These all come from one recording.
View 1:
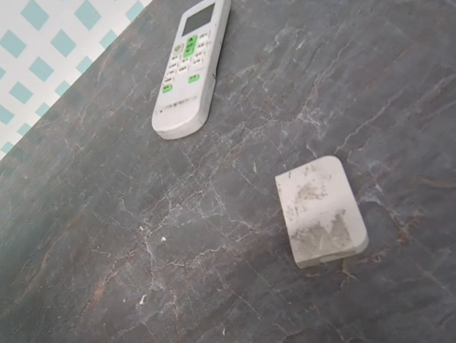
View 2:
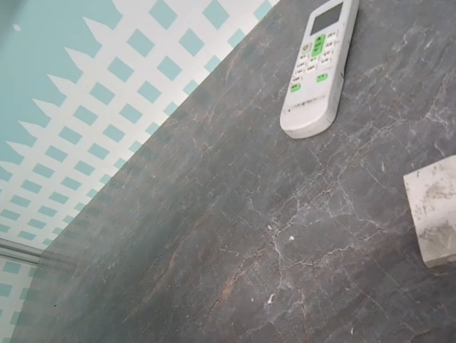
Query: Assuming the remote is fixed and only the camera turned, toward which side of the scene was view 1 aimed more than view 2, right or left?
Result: right
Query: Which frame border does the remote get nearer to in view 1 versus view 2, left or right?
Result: left
